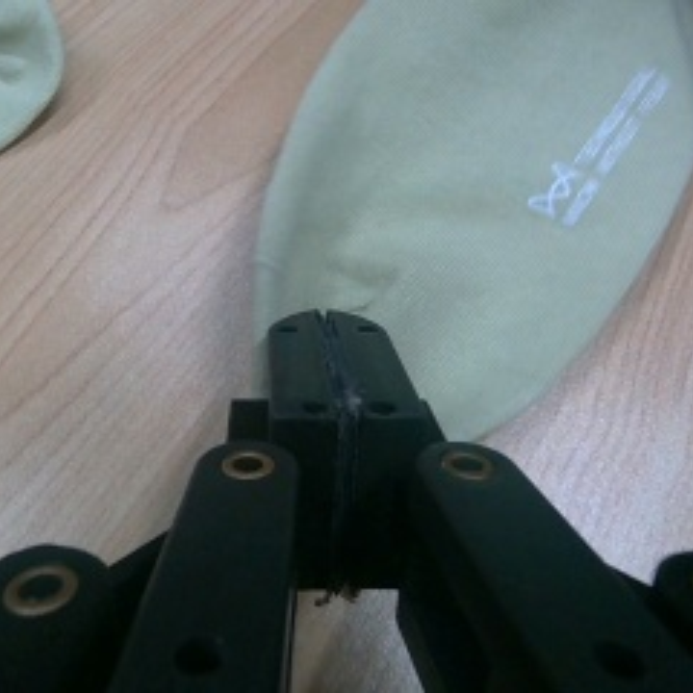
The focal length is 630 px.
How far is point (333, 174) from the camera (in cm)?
12.3
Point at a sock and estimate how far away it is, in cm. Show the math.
Location: (486, 163)
Endpoints: (339, 38), (655, 247)
Size in the image = √((655 - 339)² + (247 - 38)²) = 379 px
Real size ≈ 8.0 cm
Depth = focal length × real size / size in the image = 630 × 8.0 / 379 = 13.3 cm
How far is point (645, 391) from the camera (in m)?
0.116
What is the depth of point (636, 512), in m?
0.105
